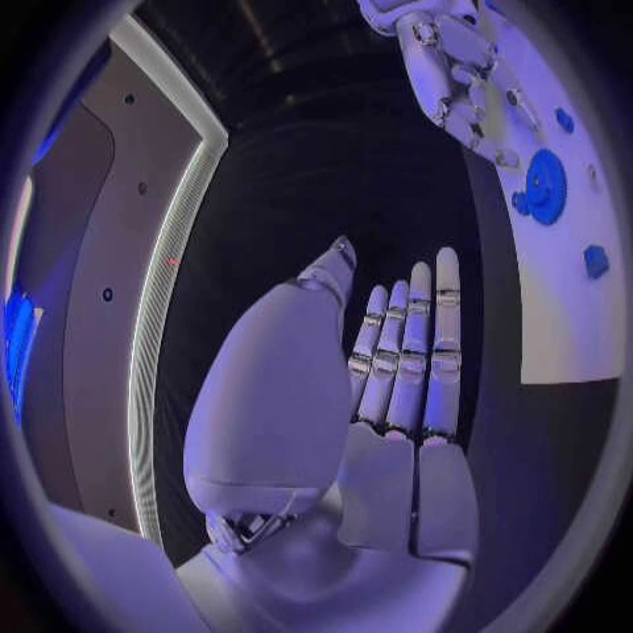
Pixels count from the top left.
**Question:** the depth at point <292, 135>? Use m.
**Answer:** It's about 0.925 m away.

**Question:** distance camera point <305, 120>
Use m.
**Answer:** About 0.926 m from the camera.

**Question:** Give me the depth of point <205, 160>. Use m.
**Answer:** Point <205, 160> sits about 1.073 m away.

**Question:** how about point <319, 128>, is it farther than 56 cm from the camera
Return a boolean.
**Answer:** True

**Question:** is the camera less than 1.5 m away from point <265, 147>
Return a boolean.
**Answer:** True

